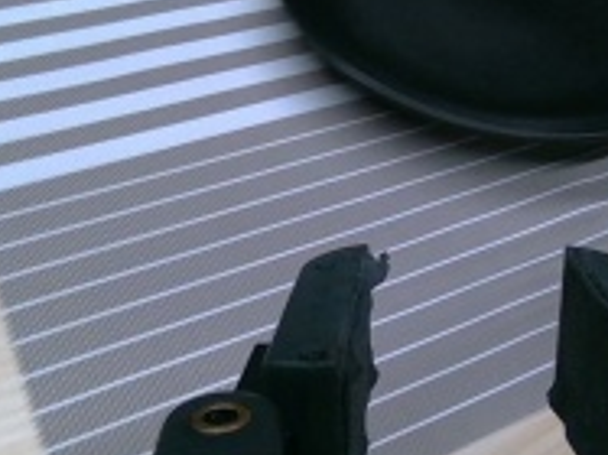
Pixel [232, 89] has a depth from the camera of 30 centimetres.
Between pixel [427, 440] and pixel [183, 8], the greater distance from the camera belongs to pixel [183, 8].
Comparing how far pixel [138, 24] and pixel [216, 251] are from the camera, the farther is pixel [138, 24].
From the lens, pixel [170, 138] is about 28 centimetres away.
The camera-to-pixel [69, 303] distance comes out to 24 centimetres.
